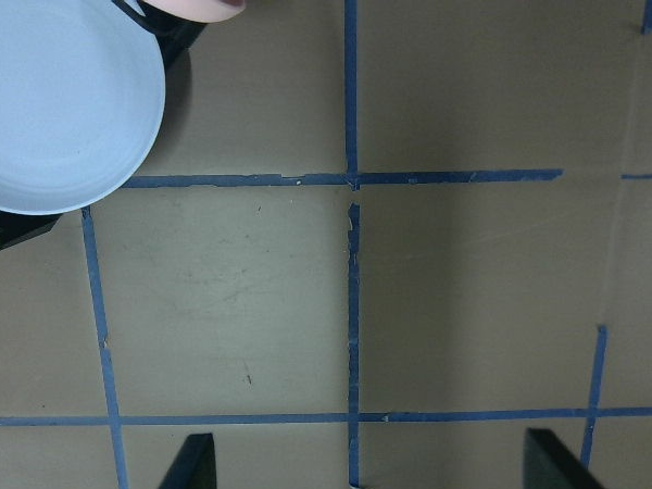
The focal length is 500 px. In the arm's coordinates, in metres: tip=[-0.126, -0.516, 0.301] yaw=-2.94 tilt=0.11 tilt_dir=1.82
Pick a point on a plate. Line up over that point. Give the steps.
Plate: pixel (70, 80)
Going straight down, the gripper lands at: (339, 249)
Error right in the picture ≈ -0.218 m
Error up in the picture ≈ 0.150 m
Picture right, in the arm's axes = (cos(yaw), sin(yaw)) = (cos(-2.94), sin(-2.94)) = (-0.980, -0.200)
Picture up, in the arm's axes = (-sin(yaw), cos(yaw)) = (0.200, -0.980)
Move = error right × picture right + error up × picture up = -0.218 × (-0.980, -0.200) + 0.150 × (0.200, -0.980) = (0.244, -0.103) m
New position = tip + move = (-0.126, -0.516) + (0.244, -0.103) = (0.118, -0.619) m
Length of the move = √(0.244² + (-0.103)²) = 0.265 m
Lined up before the move (within 0.02 m)? 0.265 ≥ 0.02, so no
